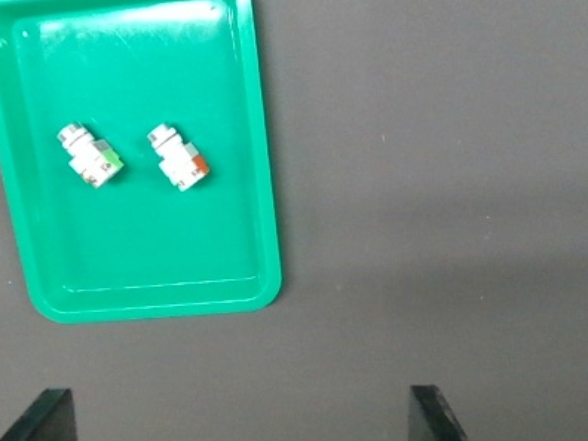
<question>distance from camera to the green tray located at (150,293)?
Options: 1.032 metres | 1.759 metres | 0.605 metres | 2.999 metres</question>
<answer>0.605 metres</answer>
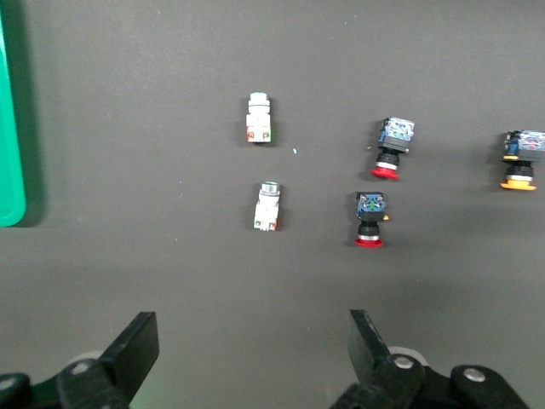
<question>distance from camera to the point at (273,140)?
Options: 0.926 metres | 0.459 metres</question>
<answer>0.459 metres</answer>
